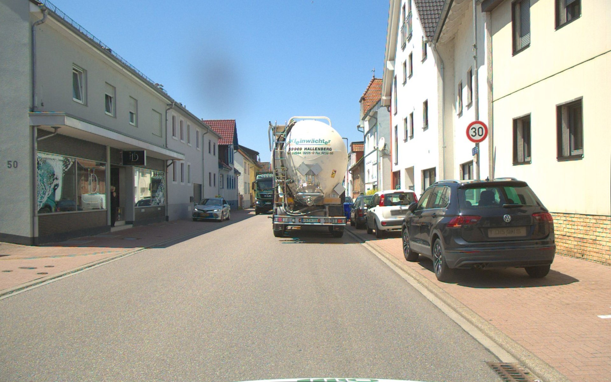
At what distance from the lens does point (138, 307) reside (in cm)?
699

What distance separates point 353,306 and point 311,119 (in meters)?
9.86

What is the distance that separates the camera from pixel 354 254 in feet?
42.8

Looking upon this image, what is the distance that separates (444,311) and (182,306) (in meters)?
3.50

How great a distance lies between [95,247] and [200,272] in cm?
680

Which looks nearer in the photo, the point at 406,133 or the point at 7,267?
the point at 7,267

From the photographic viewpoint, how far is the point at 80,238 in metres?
18.1

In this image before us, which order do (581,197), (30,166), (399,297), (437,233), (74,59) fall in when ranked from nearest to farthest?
1. (399,297)
2. (437,233)
3. (581,197)
4. (30,166)
5. (74,59)

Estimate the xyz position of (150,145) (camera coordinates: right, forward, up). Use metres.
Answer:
(-7.21, 23.17, 1.82)

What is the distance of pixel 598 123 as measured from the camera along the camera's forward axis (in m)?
9.74

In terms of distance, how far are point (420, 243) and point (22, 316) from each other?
267 inches

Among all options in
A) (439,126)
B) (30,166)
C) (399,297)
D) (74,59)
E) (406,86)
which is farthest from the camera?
(406,86)

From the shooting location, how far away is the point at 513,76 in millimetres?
13189

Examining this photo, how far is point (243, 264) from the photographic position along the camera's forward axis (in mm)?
11021

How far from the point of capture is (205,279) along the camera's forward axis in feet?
30.4

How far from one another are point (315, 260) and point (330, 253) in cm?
163

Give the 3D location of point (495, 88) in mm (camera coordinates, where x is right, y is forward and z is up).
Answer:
(5139, 14284, 2643)

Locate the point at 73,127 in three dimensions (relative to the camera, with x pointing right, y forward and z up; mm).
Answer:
(-7124, 15448, 1737)

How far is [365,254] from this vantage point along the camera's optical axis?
42.8ft

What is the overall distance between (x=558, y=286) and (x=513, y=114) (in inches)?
256

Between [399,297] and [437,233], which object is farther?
[437,233]

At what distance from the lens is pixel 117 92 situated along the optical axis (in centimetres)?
2205
